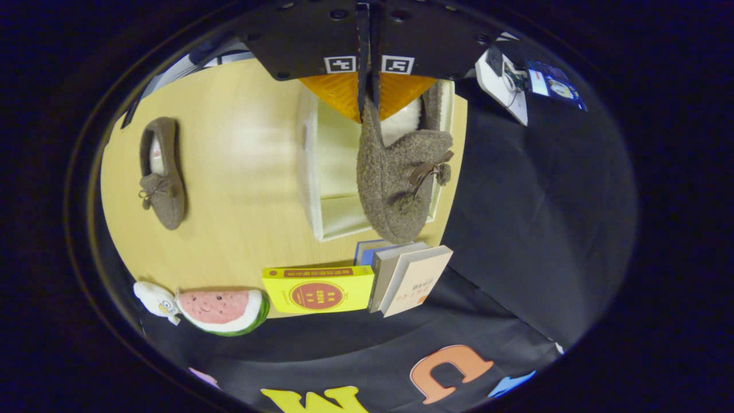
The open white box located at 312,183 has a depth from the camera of 0.183 metres.
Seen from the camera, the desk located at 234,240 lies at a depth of 0.324 metres.
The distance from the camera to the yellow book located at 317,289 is 0.397 metres.
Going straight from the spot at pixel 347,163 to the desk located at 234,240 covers 0.308 metres.
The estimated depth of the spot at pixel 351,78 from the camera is 0.077 metres.
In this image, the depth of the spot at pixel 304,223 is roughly 0.372 metres.
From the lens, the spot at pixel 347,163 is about 0.351 metres away.
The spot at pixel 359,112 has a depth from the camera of 0.117 metres.
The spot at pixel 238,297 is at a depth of 0.325 metres.
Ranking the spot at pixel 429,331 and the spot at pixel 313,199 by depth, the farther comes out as the spot at pixel 429,331.
